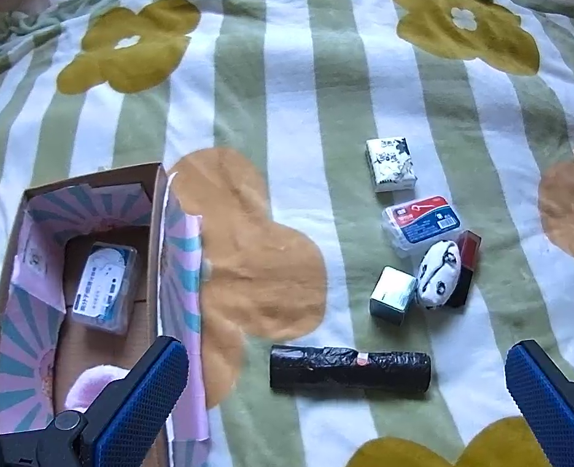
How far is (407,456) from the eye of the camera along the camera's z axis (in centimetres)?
27.6

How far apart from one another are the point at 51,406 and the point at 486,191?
1.785ft

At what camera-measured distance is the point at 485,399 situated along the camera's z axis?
0.971ft

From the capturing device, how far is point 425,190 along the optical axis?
41.5 cm

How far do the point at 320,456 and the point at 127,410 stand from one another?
0.267 m

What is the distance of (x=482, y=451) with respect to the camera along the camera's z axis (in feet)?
0.850

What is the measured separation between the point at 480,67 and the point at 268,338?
1.489 feet

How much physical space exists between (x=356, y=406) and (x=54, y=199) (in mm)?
361

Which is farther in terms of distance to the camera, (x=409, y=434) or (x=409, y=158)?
(x=409, y=158)

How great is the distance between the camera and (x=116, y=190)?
0.344 metres

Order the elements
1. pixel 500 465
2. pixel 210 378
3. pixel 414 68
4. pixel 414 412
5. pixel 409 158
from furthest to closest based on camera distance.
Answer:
pixel 414 68, pixel 409 158, pixel 210 378, pixel 414 412, pixel 500 465

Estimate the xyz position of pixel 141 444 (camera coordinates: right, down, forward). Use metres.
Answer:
(-0.040, 0.054, 0.082)

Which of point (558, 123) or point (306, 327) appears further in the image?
point (558, 123)

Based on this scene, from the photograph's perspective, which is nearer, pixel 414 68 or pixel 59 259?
pixel 59 259

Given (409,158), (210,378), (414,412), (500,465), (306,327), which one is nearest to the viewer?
(500,465)

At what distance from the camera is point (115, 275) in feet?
1.143

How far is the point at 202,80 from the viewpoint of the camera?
48.4cm

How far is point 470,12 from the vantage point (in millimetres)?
502

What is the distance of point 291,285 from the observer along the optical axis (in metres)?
0.374

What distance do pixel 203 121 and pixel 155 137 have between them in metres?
0.066

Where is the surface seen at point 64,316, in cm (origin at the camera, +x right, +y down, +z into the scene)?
(-24.5, 8.7, 35.2)

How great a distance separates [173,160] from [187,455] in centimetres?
33.1

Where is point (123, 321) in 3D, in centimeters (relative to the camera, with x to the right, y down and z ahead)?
(-16.3, 8.4, 34.2)
